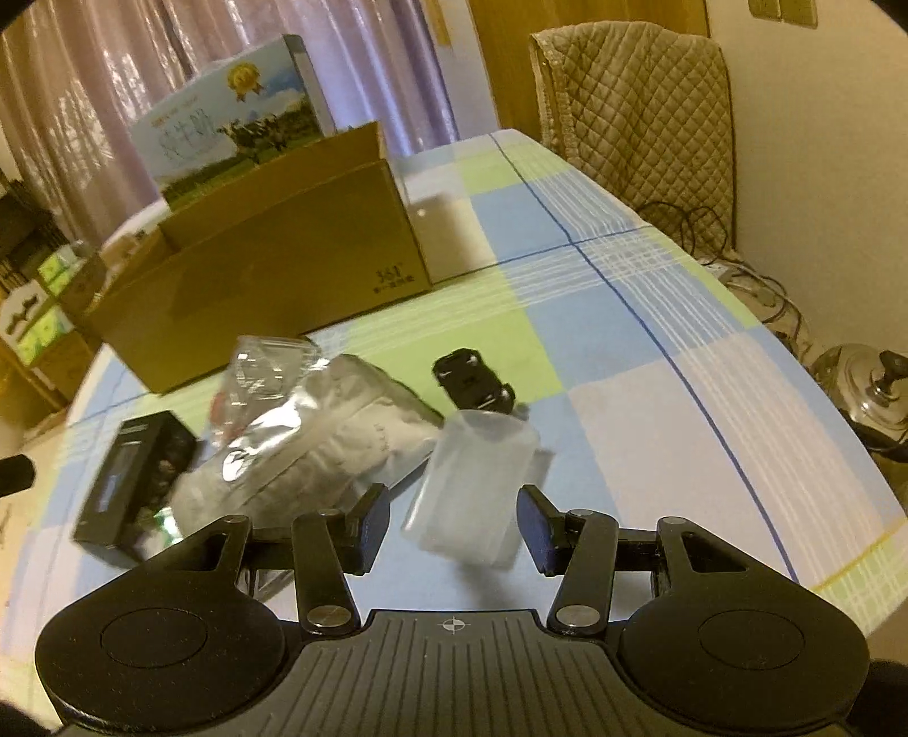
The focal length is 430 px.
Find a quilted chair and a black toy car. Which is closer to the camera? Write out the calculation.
Quilted chair: at (636, 108), depth ~ 59.9 cm
Black toy car: at (474, 380), depth ~ 26.0 cm
Comparison: 26.0 < 59.9
Closer: black toy car
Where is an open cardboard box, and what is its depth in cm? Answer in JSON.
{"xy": [273, 267], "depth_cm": 32.4}
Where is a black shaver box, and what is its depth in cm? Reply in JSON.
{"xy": [131, 477], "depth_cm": 24.7}
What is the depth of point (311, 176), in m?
0.455
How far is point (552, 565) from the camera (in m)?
0.095
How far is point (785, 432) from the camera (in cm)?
19.4
